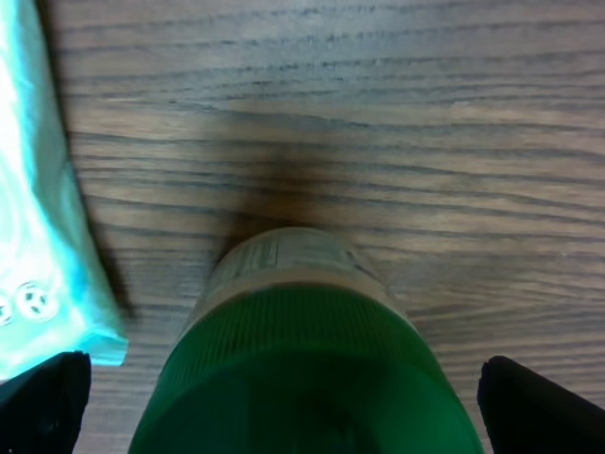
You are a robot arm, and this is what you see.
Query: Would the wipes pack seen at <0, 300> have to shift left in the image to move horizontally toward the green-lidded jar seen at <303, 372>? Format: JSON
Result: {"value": "no"}
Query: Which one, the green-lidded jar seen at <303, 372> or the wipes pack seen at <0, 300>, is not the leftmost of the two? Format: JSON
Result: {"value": "the green-lidded jar"}
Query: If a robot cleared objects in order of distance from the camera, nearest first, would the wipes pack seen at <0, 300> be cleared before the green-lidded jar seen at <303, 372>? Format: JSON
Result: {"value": "no"}
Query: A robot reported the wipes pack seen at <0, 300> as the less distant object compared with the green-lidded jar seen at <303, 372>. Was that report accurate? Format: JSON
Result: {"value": "no"}
